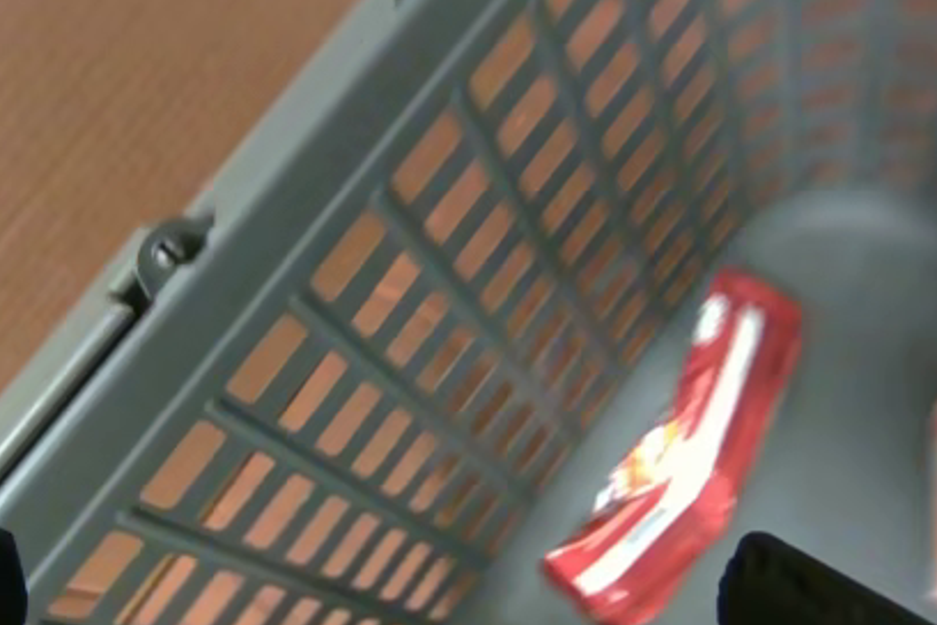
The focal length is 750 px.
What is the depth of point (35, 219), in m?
0.330
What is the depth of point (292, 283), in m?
0.195
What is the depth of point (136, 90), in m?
0.335
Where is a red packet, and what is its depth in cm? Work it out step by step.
Position in the image: (618, 566)
Opposite edges: (590, 615), (784, 297)
Apparent size = sqrt((784 - 590)**2 + (615 - 297)**2) = 373 px
True size ~ 16.4 cm
Depth = focal length * true size / apparent size = 750 * 16.4 / 373 = 33.0 cm
